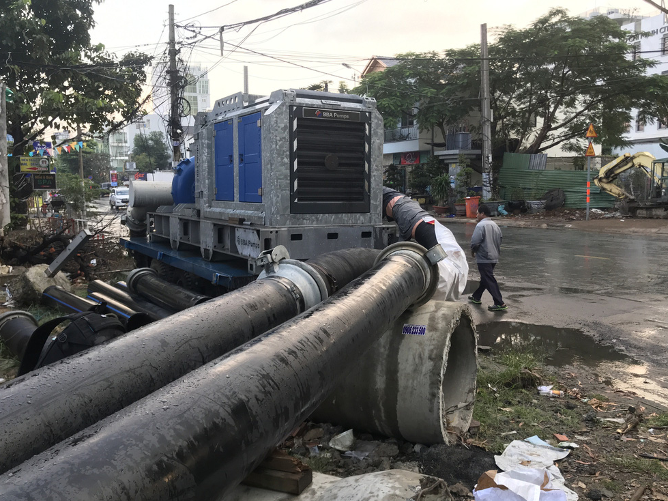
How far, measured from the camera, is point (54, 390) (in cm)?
239

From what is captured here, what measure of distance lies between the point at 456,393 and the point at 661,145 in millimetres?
28479

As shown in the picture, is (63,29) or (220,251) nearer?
(220,251)

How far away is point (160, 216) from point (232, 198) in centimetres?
281

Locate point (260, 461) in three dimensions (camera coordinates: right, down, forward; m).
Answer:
(-0.28, 0.81, 2.30)

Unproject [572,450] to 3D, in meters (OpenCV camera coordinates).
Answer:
(1.65, 1.39, 4.11)

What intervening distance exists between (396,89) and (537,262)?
24.0 m

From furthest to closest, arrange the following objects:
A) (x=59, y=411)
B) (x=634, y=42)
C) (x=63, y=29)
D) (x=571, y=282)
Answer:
(x=634, y=42)
(x=63, y=29)
(x=571, y=282)
(x=59, y=411)

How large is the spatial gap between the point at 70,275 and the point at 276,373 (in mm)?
10964

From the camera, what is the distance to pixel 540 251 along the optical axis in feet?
50.3

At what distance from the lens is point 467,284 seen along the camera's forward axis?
1090cm

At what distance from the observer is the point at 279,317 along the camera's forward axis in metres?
3.53

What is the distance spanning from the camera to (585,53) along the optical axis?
30.2m

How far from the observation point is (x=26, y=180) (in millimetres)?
16287

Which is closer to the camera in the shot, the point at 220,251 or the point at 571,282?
the point at 220,251

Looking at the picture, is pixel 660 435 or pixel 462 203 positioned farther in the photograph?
pixel 462 203

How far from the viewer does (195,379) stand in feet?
7.27

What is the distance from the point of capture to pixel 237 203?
7457 mm

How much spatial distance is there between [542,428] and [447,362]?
35.7 inches

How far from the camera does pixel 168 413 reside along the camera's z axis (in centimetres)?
199

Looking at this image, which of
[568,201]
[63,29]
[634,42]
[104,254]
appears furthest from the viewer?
[634,42]

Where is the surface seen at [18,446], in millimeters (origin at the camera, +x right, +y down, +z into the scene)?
(-1132, 704, 2159)

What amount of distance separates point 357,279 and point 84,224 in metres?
15.8
